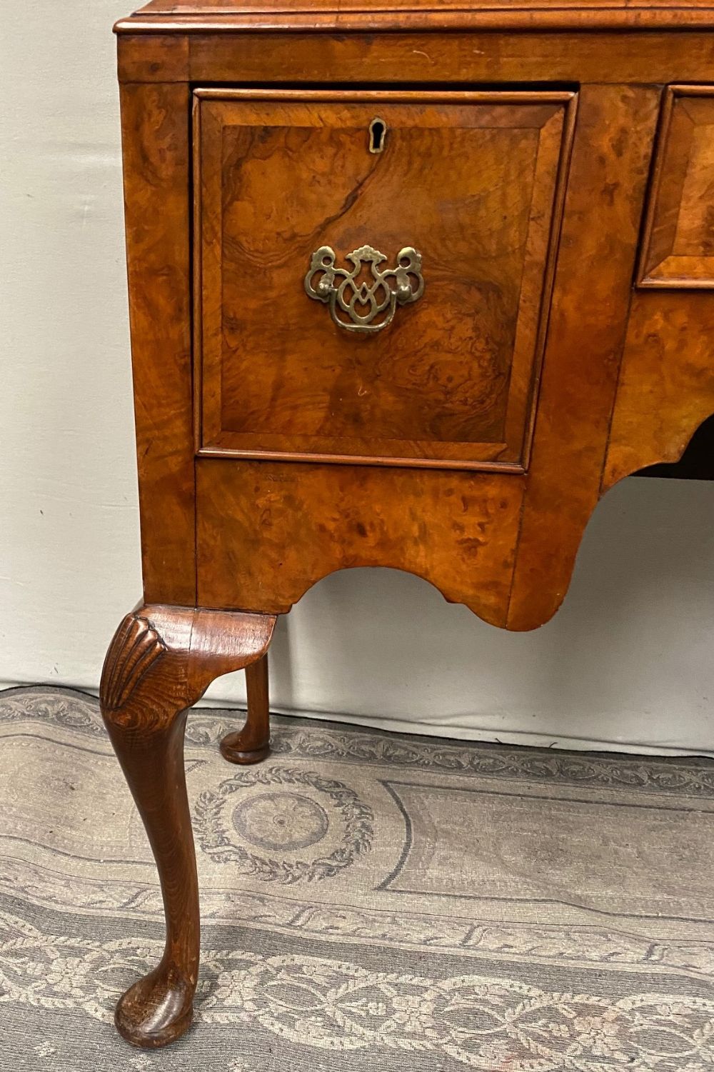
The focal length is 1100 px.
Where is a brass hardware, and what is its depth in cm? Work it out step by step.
Position in the image: (363, 294)
Edges: (305, 288), (423, 284)
Size in the image = √((423 - 305)² + (288 - 284)²) = 118 px
Actual size ≈ 9.0 cm
Depth = focal length × actual size / size in the image = 1100 × 9.0 / 118 = 83.9 cm
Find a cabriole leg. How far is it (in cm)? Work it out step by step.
Position in the image: (158, 777)
Edges: (154, 1044), (177, 607)
Size in the image = √((177 - 154)² + (1044 - 607)²) = 438 px
Actual size ≈ 38.0 cm
Depth = focal length × actual size / size in the image = 1100 × 38.0 / 438 = 95.4 cm
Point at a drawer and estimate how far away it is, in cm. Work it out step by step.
Position in the image: (374, 273)
Edges: (284, 456), (461, 92)
Size in the image = √((461 - 284)² + (456 - 92)²) = 405 px
Actual size ≈ 30.4 cm
Depth = focal length × actual size / size in the image = 1100 × 30.4 / 405 = 82.6 cm
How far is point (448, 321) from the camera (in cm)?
84.1
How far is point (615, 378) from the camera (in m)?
0.84
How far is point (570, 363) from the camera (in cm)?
84.1
